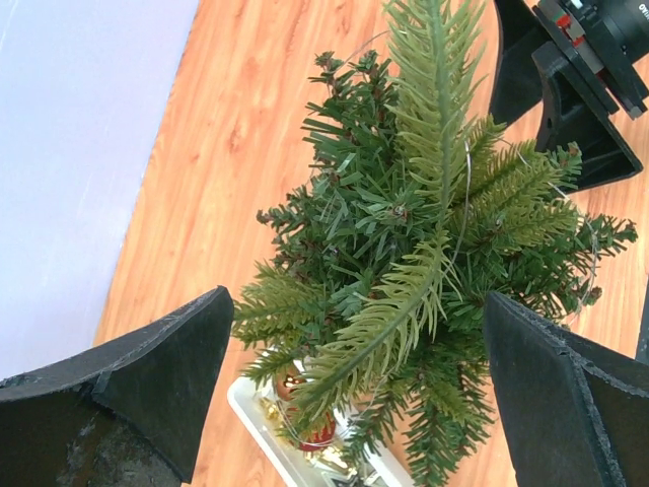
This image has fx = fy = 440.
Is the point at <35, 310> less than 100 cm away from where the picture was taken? Yes
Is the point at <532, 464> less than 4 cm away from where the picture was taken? No
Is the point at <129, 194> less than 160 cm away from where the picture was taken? Yes
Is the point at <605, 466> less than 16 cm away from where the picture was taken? Yes
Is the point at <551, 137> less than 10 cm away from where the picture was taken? No
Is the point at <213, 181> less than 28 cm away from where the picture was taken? No
